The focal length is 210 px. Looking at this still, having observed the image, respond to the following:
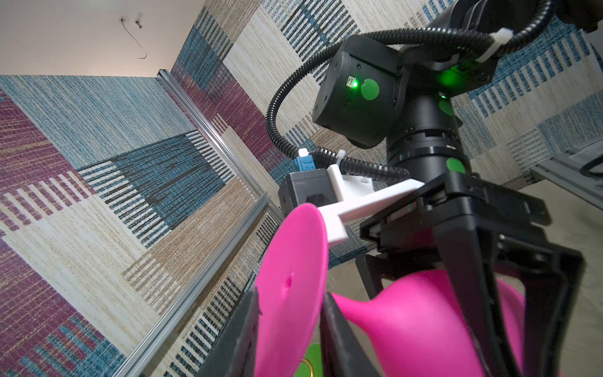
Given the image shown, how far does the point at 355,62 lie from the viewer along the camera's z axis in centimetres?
16.3

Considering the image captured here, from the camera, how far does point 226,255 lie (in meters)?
0.563

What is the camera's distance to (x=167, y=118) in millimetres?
703

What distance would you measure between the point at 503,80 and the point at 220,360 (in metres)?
0.768

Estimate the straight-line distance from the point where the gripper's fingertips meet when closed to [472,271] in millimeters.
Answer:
84

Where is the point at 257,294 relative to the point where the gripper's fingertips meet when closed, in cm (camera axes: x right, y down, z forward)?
(-1.3, -0.7, -0.6)

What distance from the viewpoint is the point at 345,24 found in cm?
55.7

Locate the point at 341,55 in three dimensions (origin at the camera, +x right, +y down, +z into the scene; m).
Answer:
(0.041, -0.093, 0.165)

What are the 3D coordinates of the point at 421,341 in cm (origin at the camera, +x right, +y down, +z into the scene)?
(6.1, 6.8, 9.7)

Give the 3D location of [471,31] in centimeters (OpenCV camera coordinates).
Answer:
(12.9, -10.0, 14.9)

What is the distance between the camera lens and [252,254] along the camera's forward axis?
712 mm

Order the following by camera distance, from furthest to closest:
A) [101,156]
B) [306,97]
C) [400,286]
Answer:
1. [306,97]
2. [101,156]
3. [400,286]

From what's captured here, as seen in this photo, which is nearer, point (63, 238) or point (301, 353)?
point (301, 353)

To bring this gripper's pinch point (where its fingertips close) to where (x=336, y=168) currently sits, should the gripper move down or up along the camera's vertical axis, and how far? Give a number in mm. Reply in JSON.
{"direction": "up", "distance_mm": 59}

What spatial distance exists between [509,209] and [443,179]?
0.031 m

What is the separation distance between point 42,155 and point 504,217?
0.671 metres

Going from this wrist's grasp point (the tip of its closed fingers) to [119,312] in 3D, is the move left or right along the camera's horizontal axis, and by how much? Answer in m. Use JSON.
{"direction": "left", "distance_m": 0.322}

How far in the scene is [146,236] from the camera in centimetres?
49.1

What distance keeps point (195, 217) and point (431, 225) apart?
2.006ft

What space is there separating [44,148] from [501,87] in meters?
1.037

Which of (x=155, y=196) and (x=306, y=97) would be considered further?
(x=306, y=97)

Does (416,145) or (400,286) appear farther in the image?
(416,145)

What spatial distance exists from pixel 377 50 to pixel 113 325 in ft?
1.855

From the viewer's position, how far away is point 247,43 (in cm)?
64.7

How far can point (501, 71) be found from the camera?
0.514 meters

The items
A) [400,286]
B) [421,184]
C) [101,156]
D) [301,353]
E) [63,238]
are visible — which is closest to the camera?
[301,353]

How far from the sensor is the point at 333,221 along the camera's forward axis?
11.7cm
